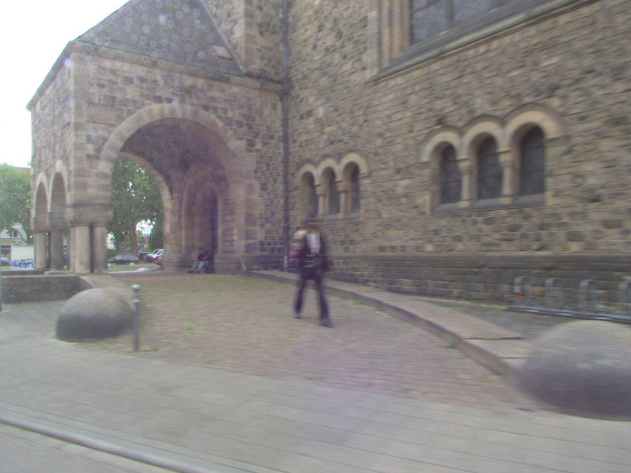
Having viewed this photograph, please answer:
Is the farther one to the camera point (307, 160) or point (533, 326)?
point (307, 160)

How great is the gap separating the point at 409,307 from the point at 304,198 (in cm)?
866

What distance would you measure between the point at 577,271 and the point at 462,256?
2.51 m

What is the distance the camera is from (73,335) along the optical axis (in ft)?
24.5

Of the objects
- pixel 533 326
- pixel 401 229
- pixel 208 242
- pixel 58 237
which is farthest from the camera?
pixel 208 242

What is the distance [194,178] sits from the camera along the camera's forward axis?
1958 centimetres

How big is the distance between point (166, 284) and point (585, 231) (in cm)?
990

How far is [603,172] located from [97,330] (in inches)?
370

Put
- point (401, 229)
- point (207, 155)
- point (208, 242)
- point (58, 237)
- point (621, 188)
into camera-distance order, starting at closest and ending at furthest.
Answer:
point (621, 188) → point (401, 229) → point (58, 237) → point (207, 155) → point (208, 242)

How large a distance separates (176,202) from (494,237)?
13601 mm

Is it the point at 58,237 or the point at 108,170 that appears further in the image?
the point at 58,237

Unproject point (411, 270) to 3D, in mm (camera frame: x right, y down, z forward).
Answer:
(2424, 847, 13125)

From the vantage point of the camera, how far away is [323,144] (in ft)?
52.9

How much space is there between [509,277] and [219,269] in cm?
1000

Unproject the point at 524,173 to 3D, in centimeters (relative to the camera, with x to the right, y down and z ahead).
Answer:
(453, -131, 1145)

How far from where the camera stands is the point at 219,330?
26.8ft

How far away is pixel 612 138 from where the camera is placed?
979 centimetres

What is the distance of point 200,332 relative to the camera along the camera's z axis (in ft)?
26.5

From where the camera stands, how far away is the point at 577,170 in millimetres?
10224

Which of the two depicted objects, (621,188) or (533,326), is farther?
(621,188)

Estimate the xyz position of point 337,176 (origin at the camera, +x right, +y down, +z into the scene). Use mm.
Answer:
(650, -1767, 15486)

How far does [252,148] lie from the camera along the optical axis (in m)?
16.7

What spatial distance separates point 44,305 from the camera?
1141 cm
